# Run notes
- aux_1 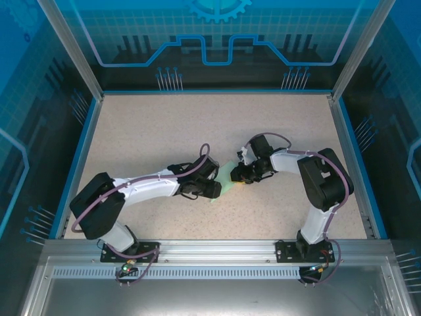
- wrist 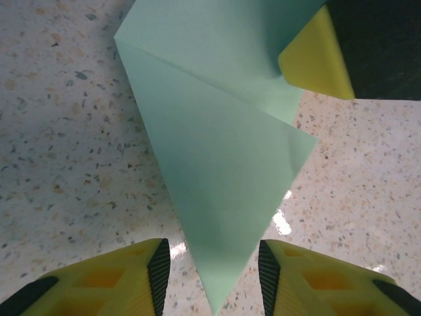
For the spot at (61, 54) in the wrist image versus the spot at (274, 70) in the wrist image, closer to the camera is the spot at (61, 54) in the wrist image.
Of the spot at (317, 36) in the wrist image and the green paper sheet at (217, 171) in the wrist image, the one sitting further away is the green paper sheet at (217, 171) in the wrist image.
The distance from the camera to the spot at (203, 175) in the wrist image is 128 millimetres.
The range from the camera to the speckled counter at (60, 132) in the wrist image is 114 millimetres.
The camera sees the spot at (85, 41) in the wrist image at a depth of 113 millimetres.
